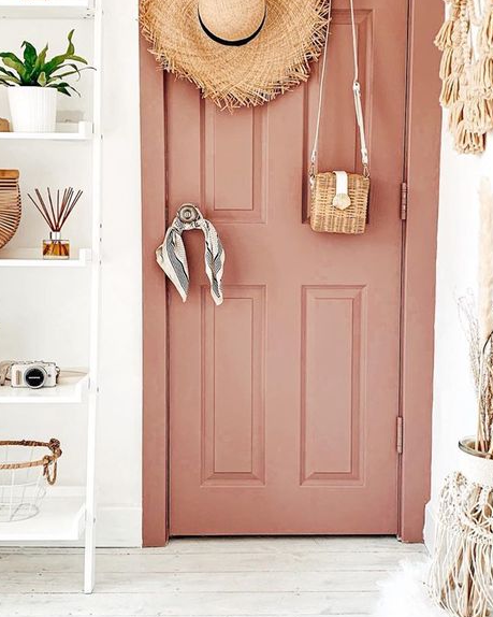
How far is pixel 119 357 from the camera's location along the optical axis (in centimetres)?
281

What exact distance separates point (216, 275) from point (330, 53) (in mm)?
788

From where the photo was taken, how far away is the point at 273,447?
2.85 meters

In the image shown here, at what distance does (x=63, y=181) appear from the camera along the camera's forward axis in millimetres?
2744

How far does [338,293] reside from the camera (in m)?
2.80

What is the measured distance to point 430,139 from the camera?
2714mm

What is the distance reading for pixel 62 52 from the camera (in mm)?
2689

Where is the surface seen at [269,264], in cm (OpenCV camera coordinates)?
(7, -14, 278)

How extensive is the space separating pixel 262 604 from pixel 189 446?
0.60 m

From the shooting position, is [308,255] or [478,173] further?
[308,255]

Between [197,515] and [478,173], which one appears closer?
[478,173]

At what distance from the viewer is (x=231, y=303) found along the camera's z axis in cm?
280

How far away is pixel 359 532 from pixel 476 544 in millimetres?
1445

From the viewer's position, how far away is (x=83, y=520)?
268cm

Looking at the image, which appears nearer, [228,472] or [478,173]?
[478,173]

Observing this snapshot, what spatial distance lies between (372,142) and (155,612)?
155 cm

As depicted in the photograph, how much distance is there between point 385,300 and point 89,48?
4.06ft

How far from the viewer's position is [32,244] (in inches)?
109

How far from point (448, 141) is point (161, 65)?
0.92 meters

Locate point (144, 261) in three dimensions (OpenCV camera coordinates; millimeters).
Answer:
(-325, -149, 2748)

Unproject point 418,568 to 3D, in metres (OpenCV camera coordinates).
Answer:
(0.33, 0.50, 1.66)
